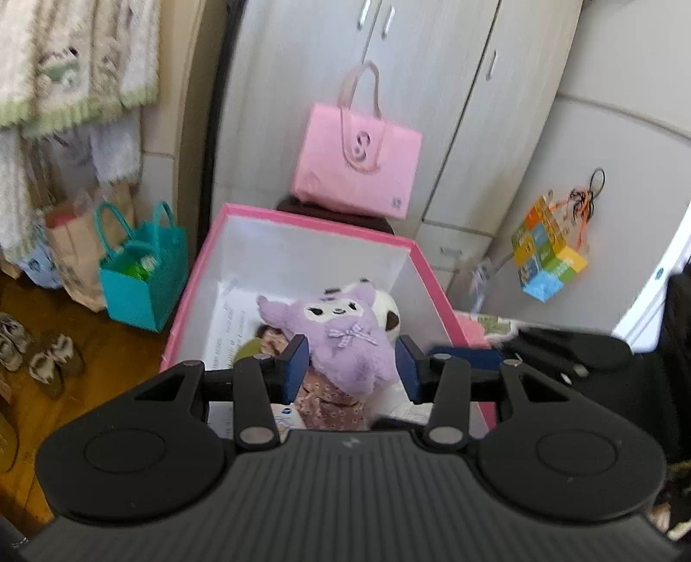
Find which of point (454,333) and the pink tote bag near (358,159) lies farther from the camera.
The pink tote bag near (358,159)
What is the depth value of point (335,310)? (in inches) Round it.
10 in
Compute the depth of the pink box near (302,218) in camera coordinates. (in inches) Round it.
12 in
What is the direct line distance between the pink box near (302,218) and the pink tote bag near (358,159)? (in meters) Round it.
0.56 m
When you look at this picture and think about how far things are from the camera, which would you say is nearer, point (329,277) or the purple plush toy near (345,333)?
The purple plush toy near (345,333)
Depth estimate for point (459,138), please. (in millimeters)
926 mm
